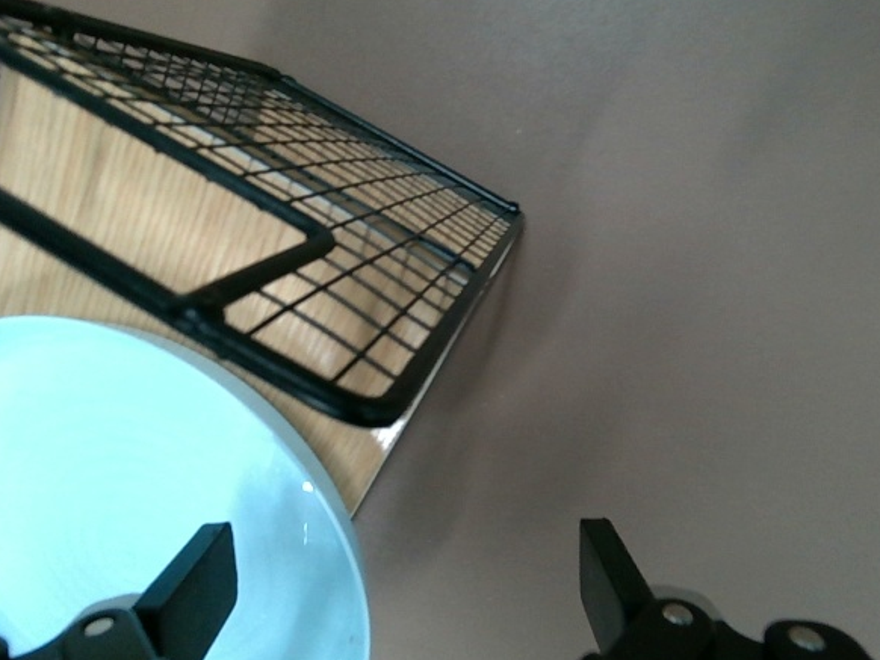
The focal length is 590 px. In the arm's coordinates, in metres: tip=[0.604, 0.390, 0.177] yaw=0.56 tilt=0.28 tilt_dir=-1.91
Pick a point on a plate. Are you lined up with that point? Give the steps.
Plate: pixel (108, 440)
Going straight down, the gripper lands at: (494, 334)
Offset right in the picture ≈ -0.107 m
Offset up in the picture ≈ 0.010 m (measured in the arm's xy plane; from this camera angle, the point appears below the landing spot)
Picture right, in the arm's axes = (cos(yaw), sin(yaw)) = (cos(0.56), sin(0.56)) = (0.847, 0.531)
Picture up, in the arm's axes = (-sin(yaw), cos(yaw)) = (-0.531, 0.847)
Move = offset right * picture right + offset up * picture up = -0.107 * (0.847, 0.531) + 0.010 * (-0.531, 0.847) = (-0.096, -0.048) m
Goal = tip + move = (0.604, 0.390) + (-0.096, -0.048) = (0.508, 0.342) m
Length of the move = sqrt((-0.096)^2 + (-0.048)^2) = 0.107 m
Lined up (within 0.02 m)? 0.107 >= 0.02, so no
